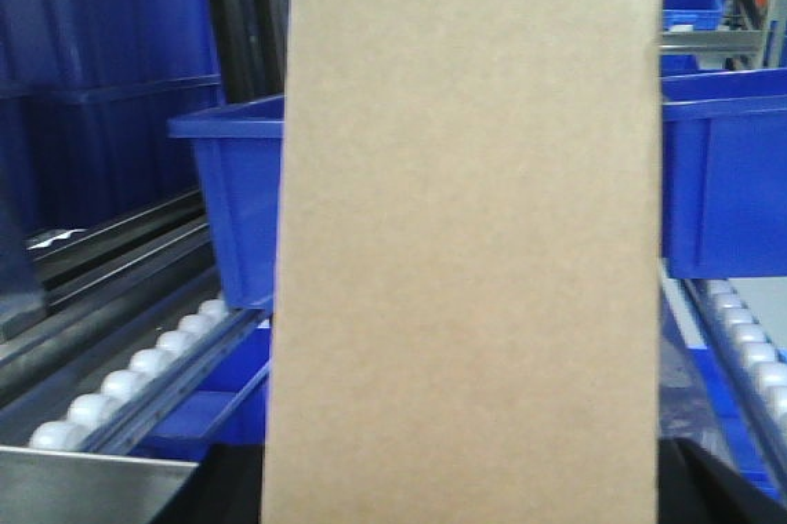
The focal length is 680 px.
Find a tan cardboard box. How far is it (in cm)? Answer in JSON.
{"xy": [461, 324], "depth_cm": 8.6}
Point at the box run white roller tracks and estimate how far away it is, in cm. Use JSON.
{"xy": [124, 386], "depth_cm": 49.7}
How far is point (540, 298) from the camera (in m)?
0.09
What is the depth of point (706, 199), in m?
0.63
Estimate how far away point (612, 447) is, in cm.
8.5
